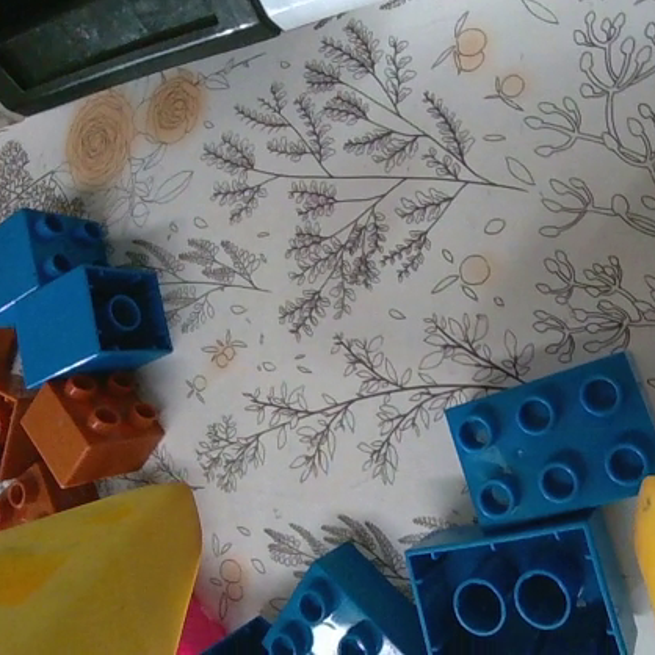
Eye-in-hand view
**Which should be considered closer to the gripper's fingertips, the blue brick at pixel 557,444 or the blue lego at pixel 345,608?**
The blue brick

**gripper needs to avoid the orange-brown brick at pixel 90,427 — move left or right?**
Right

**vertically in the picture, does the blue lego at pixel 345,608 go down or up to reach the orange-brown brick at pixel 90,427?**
Up

